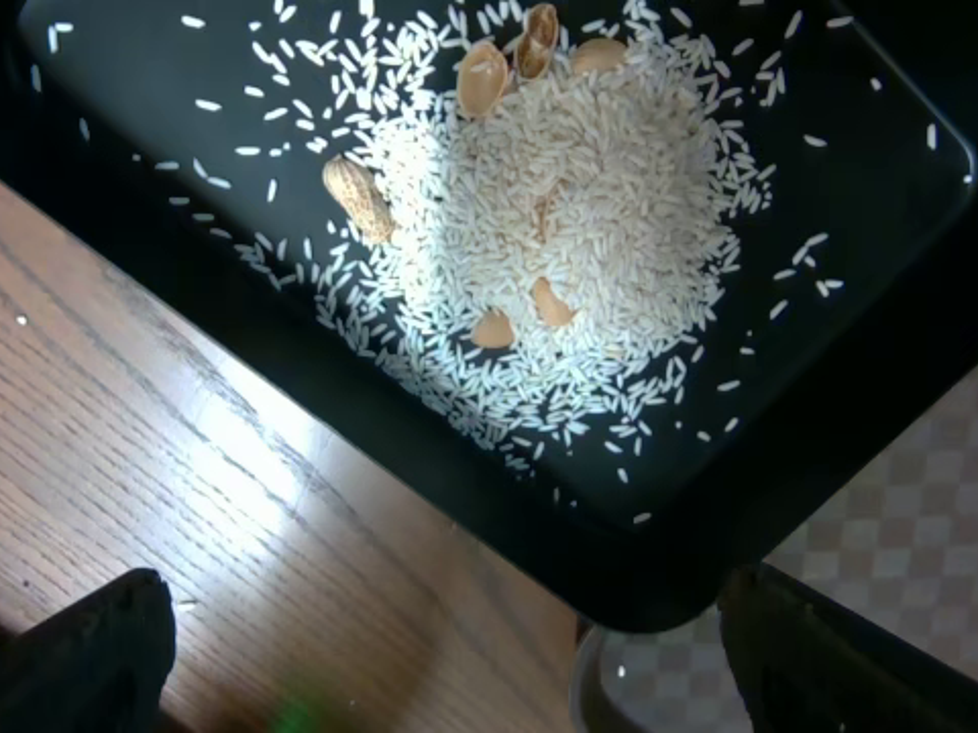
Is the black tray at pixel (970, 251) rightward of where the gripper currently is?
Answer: yes
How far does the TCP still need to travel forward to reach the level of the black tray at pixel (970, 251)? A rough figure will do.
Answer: 12 cm
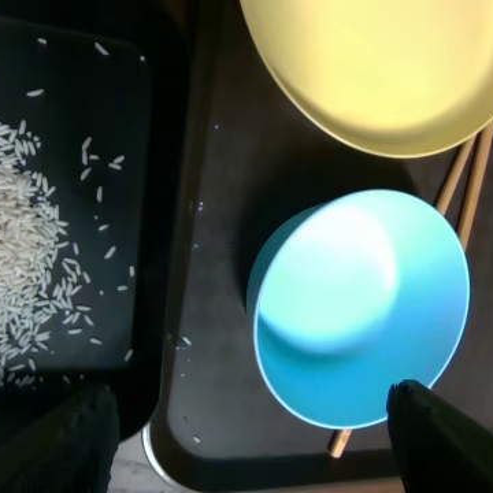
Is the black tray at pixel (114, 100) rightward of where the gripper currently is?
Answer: no
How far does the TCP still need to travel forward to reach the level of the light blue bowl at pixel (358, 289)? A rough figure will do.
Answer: 15 cm
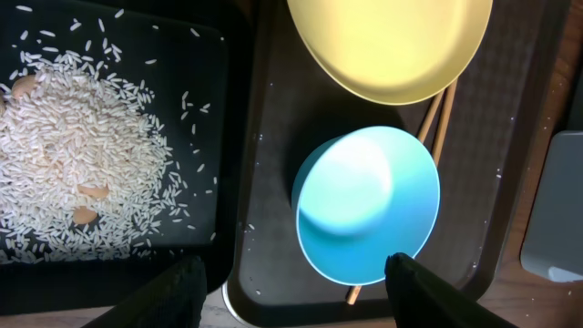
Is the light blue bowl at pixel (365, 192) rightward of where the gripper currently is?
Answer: yes
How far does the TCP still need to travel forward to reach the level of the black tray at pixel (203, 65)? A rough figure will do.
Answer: 14 cm
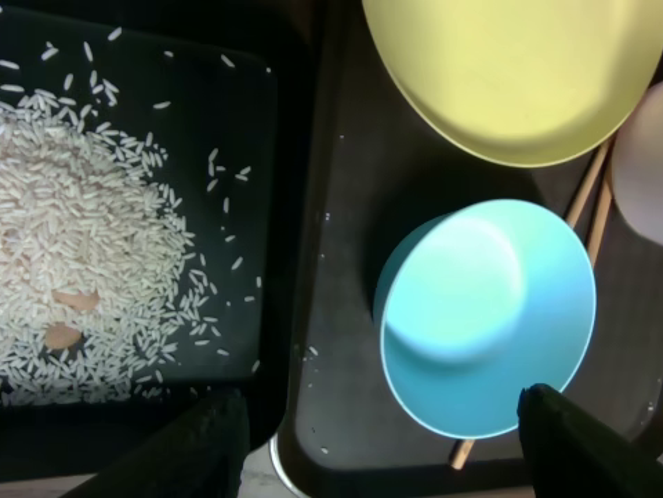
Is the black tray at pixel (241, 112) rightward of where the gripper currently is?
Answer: no
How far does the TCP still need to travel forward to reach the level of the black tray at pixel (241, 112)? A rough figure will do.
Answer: 14 cm
